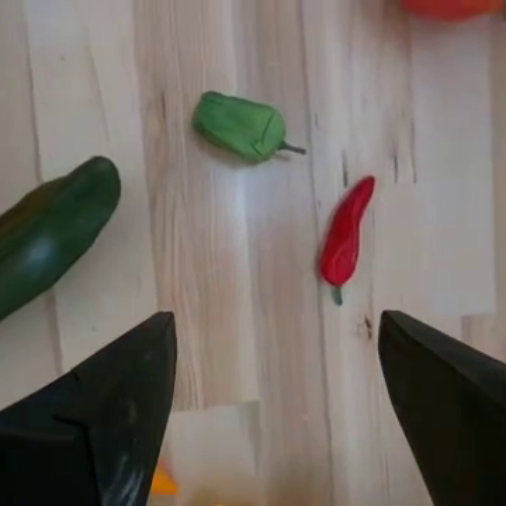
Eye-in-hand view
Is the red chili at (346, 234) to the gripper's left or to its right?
right

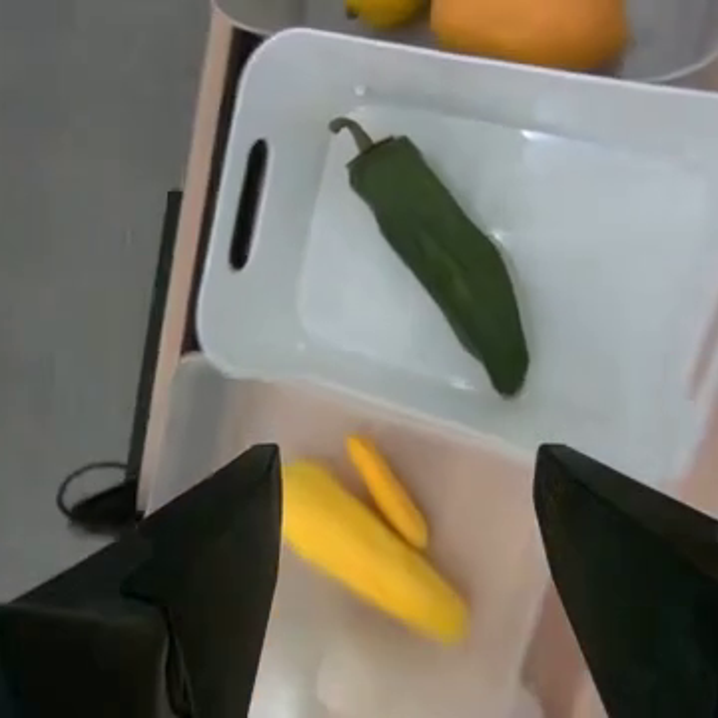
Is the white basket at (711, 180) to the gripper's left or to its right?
right

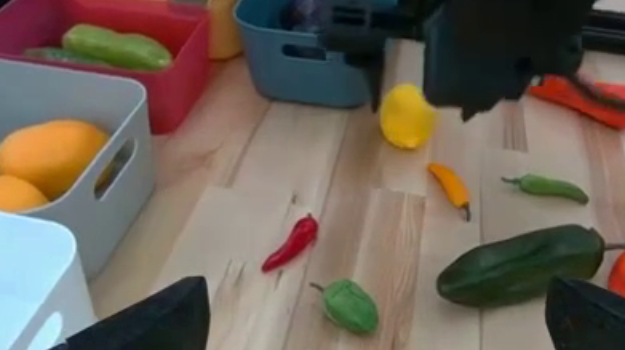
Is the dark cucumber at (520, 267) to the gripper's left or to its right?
right

